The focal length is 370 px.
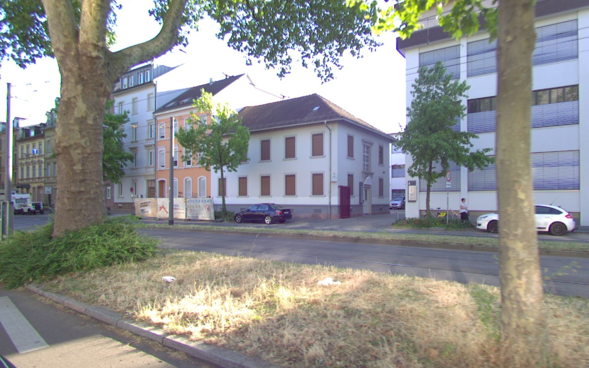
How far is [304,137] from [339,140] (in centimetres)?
324

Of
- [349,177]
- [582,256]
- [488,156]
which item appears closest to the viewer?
[582,256]

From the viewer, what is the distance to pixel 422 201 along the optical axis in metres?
25.6

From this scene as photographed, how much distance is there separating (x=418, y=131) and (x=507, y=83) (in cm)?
1884

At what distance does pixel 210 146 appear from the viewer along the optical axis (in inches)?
1227

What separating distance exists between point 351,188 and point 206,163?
1297cm

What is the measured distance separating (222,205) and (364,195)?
1319 centimetres

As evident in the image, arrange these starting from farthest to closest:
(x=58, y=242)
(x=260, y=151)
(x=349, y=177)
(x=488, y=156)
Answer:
(x=260, y=151) > (x=349, y=177) > (x=488, y=156) > (x=58, y=242)

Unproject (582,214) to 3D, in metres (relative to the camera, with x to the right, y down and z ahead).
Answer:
(16.37, 1.67, 20.37)

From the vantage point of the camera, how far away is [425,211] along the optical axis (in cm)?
2570

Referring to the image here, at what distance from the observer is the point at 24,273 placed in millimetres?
6680

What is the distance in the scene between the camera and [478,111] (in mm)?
27307

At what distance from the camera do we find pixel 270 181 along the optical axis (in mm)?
33397

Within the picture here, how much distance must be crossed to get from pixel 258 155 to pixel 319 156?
6650mm

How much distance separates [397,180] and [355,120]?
28177 mm

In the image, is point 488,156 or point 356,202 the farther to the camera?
point 356,202

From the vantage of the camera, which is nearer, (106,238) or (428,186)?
(106,238)

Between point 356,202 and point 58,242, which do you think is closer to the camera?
point 58,242

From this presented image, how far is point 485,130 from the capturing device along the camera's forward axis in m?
23.6

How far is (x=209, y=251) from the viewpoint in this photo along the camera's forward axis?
1142 cm

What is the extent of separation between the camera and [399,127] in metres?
22.1

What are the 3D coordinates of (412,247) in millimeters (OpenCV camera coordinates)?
(3966, 2080, 12178)

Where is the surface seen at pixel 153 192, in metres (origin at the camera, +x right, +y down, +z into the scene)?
(-17.24, 0.99, 45.10)
